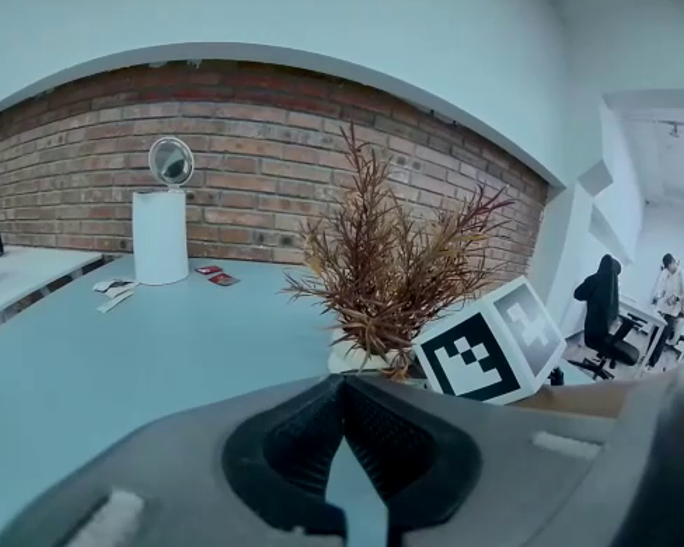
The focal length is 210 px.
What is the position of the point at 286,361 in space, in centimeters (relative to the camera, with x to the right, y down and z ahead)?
(-7.9, 12.5, 28.3)

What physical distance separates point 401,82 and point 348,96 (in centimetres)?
18.5

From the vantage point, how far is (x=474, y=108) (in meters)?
0.600

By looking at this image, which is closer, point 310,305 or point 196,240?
point 310,305

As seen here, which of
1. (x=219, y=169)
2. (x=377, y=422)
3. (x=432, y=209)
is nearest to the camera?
(x=377, y=422)

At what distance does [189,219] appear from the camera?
59.5 centimetres

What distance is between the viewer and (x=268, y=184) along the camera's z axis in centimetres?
63.4

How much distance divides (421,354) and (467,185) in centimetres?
96.1

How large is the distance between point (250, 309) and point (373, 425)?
1.222ft

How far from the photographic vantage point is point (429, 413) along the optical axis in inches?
2.58

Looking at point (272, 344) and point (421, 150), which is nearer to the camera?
point (272, 344)

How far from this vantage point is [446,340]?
0.439 ft

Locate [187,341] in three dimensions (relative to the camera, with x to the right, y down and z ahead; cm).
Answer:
(-23.5, 10.3, 27.0)

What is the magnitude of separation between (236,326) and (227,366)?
0.326ft

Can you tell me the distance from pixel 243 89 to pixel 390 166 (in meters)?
0.568

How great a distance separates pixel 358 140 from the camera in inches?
26.11

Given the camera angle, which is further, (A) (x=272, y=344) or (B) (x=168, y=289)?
(B) (x=168, y=289)

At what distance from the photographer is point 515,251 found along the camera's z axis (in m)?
1.052

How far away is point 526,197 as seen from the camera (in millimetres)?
957

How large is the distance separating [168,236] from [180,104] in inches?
18.80

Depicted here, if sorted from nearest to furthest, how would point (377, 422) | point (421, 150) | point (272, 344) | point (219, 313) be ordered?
point (377, 422) → point (272, 344) → point (219, 313) → point (421, 150)

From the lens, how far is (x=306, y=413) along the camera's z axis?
0.237 feet

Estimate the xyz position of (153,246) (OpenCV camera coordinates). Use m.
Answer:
(-0.431, -0.064, 0.386)
